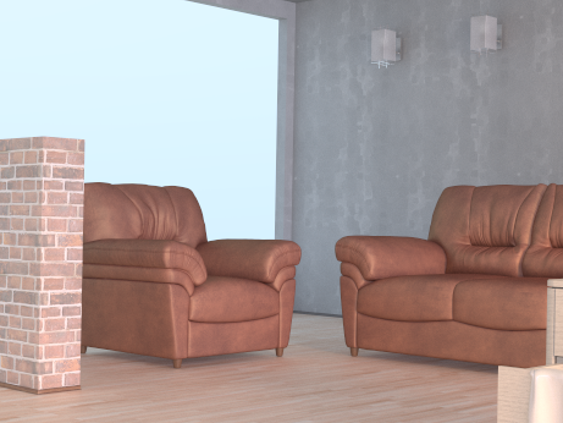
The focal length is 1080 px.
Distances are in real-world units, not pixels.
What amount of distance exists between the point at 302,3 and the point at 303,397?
4.81m

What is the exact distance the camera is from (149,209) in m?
5.99

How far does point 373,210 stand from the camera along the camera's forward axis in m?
8.05

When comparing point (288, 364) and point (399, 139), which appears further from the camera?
point (399, 139)

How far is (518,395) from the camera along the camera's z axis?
2.08m

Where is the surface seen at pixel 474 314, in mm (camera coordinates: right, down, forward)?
(945, 505, 5247)

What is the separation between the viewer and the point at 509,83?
7.20 metres

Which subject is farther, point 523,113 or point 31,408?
point 523,113

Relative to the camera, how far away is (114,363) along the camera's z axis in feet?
18.0

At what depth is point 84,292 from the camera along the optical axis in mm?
5742

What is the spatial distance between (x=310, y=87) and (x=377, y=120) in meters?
0.76

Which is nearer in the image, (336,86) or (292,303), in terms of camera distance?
(292,303)

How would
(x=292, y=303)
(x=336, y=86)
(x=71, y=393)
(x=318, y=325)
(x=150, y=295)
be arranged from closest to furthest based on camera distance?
(x=71, y=393) → (x=150, y=295) → (x=292, y=303) → (x=318, y=325) → (x=336, y=86)

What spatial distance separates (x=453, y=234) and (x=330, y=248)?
2227mm

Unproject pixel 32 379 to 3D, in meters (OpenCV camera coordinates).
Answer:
(-1.02, 0.69, 4.55)

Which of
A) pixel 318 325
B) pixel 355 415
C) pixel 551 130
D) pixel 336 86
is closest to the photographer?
pixel 355 415

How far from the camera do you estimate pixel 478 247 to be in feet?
20.0

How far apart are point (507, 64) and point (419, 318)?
2.44 meters

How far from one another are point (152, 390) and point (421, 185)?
11.7 feet

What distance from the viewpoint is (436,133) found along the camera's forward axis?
25.0 feet

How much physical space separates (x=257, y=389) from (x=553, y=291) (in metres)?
2.59

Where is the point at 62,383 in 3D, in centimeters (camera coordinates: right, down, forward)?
(-91, 72, 459)

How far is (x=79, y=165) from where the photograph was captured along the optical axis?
4.65m
